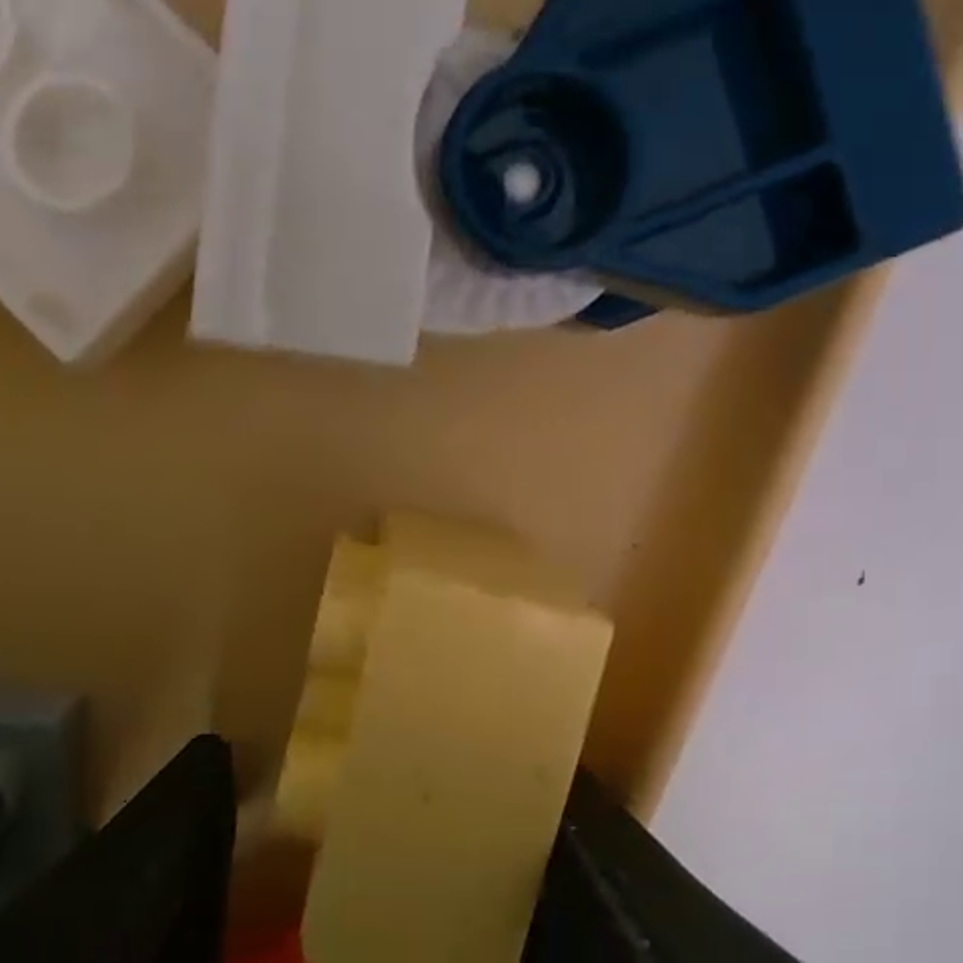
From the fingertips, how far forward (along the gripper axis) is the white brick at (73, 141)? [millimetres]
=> 13
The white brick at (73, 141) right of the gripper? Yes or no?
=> no
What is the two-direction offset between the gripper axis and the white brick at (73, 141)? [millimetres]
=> left by 29, up by 70
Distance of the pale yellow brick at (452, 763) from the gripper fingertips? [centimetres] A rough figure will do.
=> 3
